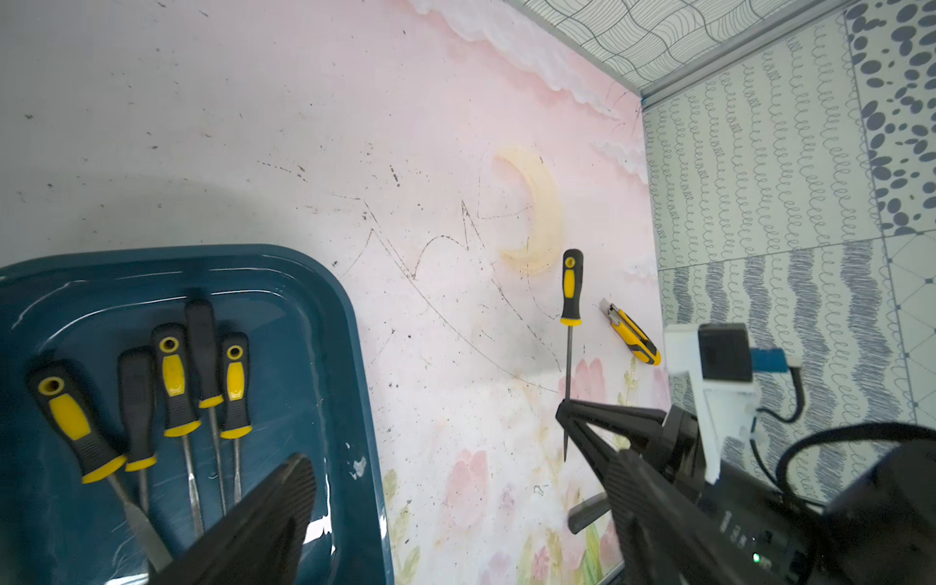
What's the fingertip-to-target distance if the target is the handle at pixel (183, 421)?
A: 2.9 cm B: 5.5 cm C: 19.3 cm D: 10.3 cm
C
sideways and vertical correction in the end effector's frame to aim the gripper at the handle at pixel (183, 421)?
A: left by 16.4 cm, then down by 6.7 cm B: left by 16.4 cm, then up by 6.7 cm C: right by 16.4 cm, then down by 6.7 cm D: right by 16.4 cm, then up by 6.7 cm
A
